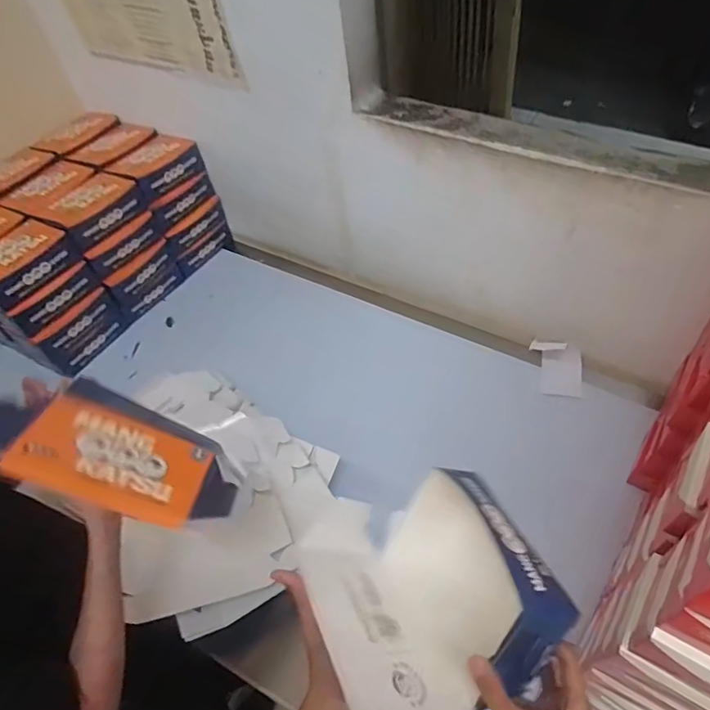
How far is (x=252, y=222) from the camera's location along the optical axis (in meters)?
1.422

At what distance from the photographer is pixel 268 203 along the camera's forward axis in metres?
1.346

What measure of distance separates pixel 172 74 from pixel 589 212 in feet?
3.005

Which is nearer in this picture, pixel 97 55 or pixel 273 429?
pixel 273 429

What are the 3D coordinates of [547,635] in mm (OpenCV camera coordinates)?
(152, 221, 369)

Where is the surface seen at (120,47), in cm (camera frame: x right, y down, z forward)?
(-46.6, -61.5, 121.5)

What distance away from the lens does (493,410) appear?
1.104 meters

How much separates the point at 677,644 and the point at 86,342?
1.213 meters

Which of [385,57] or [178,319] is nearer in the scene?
[178,319]

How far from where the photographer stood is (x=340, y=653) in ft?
1.209

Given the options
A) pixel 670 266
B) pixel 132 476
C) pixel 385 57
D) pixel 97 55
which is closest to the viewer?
pixel 132 476

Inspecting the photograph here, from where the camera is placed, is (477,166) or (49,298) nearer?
(477,166)

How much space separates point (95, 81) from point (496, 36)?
157.1cm

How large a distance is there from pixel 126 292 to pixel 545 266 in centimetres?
90.5

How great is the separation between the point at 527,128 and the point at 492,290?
31.2 centimetres

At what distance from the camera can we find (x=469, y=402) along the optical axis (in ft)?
3.667

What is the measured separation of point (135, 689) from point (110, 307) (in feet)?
2.531

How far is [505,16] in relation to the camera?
2154mm

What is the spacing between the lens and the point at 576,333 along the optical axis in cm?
101.9

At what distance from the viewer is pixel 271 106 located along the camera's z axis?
1.131 m

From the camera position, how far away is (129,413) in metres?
0.648

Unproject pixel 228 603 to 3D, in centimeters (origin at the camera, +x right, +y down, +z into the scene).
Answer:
(-18.3, 36.6, 74.5)

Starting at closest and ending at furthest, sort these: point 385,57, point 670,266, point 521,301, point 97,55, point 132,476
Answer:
point 132,476, point 670,266, point 521,301, point 97,55, point 385,57
